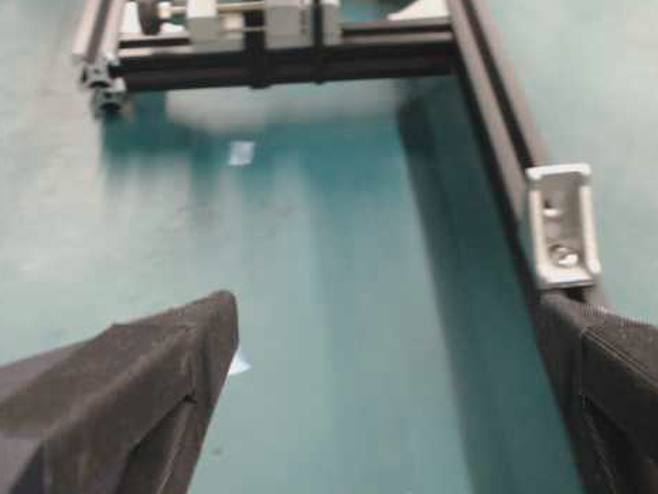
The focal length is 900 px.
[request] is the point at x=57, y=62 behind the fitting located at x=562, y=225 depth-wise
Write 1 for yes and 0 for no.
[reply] 1
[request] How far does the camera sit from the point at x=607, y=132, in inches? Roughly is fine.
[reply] The camera is 16in from the point at x=607, y=132.
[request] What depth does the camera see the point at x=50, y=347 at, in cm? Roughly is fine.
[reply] The depth is 32cm.
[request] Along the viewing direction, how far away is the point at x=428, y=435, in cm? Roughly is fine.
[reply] It's 28cm away.
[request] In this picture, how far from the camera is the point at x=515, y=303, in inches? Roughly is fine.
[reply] Maybe 13in.
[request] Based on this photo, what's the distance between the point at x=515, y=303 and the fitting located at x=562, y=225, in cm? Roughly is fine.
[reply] Roughly 5cm in a straight line.
